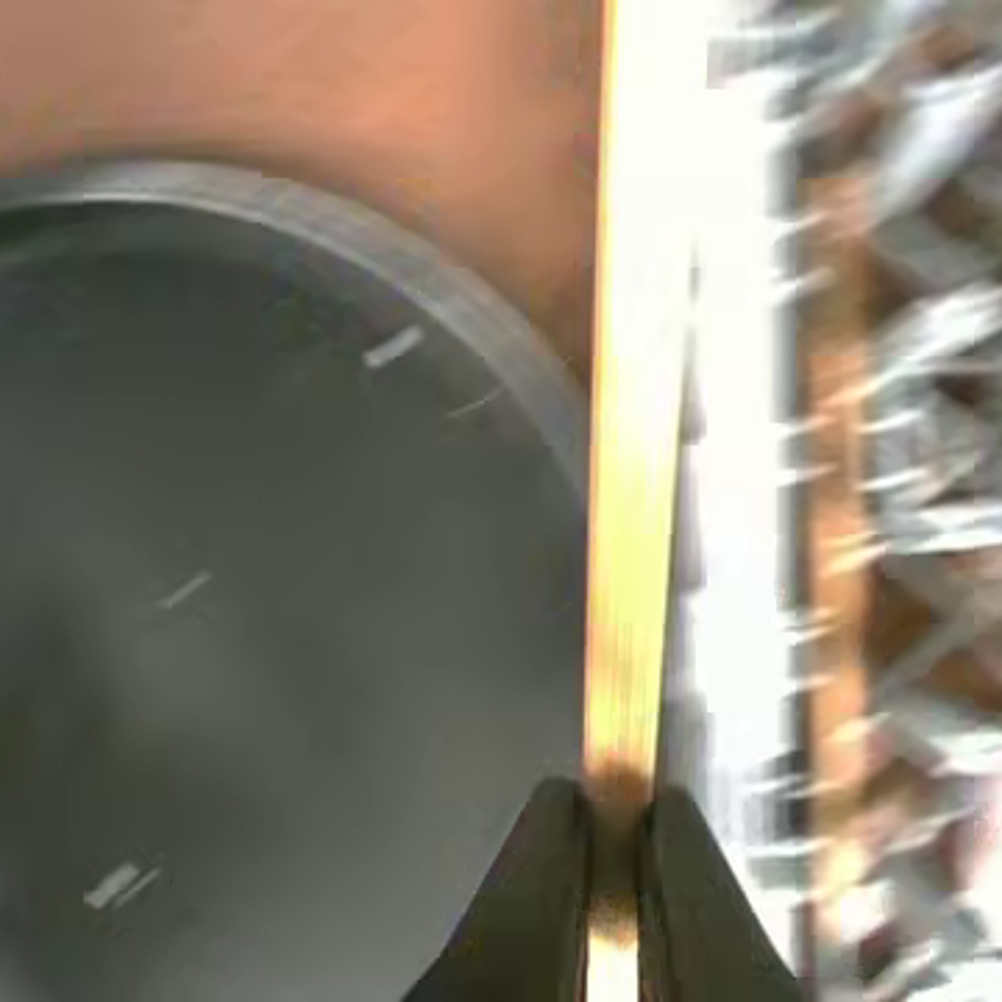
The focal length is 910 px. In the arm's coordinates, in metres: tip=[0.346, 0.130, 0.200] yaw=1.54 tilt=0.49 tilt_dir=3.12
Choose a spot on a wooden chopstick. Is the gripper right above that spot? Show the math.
Wooden chopstick: at (624, 418)
Going straight down, the gripper lands at: (607, 829)
Gap right in the picture ~ 0.002 m
Gap up in the picture ~ 0.040 m
Picture right, in the arm's axes = (cos(yaw), sin(yaw)) = (cos(1.54), sin(1.54)) = (0.031, 1.000)
Picture up, in the arm's axes = (-sin(yaw), cos(yaw)) = (-1.000, 0.031)
Move = gap right * picture right + gap up * picture up = 0.002 * (0.031, 1.000) + 0.040 * (-1.000, 0.031) = (-0.040, 0.003) m
Goal = tip + move = (0.346, 0.130) + (-0.040, 0.003) = (0.306, 0.133) m
Length of the move = sqrt((-0.040)**2 + 0.003**2) = 0.040 m
Lined up (within 0.02 m)? 0.040 >= 0.02, so no
